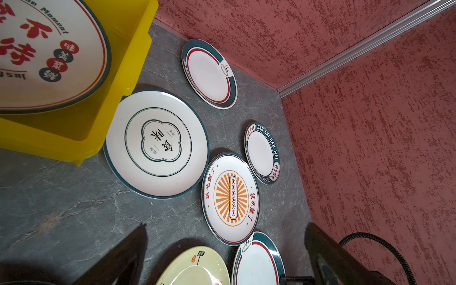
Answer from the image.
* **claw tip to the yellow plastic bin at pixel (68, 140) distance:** 5 in
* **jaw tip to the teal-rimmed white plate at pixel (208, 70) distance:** 16 in
